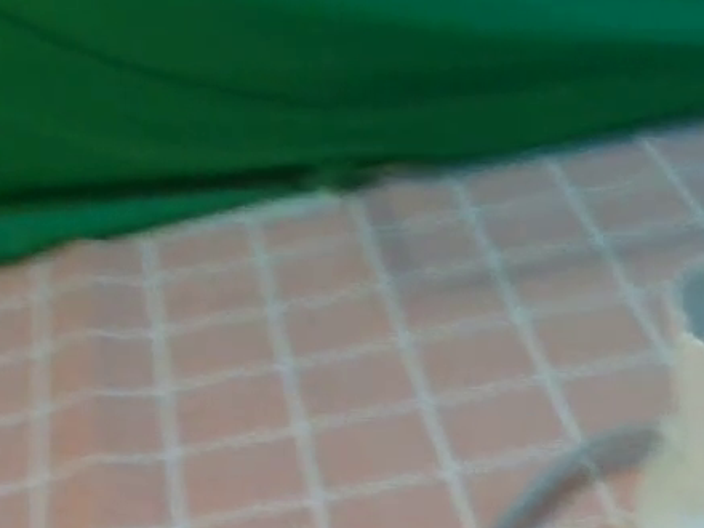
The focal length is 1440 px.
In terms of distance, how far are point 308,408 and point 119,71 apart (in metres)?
0.192

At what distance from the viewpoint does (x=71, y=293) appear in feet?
2.111

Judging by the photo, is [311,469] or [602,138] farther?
[602,138]

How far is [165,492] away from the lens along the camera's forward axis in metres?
0.528

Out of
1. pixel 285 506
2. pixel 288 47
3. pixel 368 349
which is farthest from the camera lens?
pixel 288 47

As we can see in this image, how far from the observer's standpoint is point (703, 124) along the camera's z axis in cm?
69.8

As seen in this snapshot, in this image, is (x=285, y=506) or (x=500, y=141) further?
(x=500, y=141)

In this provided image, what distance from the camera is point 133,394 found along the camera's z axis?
0.579 metres

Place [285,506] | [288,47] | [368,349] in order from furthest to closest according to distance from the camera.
1. [288,47]
2. [368,349]
3. [285,506]

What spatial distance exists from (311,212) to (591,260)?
0.139 meters

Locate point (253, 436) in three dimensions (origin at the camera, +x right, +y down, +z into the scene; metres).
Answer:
(-0.036, 0.064, 0.547)

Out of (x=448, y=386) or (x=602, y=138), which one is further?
(x=602, y=138)

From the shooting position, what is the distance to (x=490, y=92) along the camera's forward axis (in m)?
0.683

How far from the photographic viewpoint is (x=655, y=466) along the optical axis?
0.463 m

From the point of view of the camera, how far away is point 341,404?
55.6 centimetres

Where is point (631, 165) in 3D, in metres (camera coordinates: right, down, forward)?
(0.132, -0.046, 0.672)

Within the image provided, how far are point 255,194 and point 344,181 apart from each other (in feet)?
0.140

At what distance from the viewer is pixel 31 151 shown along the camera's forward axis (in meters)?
0.671

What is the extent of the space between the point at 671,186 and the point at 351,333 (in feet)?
0.565

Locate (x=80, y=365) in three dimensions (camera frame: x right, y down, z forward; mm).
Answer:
(-109, 41, 600)

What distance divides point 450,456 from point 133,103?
0.792ft

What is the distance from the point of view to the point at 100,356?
60.2 cm

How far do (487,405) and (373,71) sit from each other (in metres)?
0.193
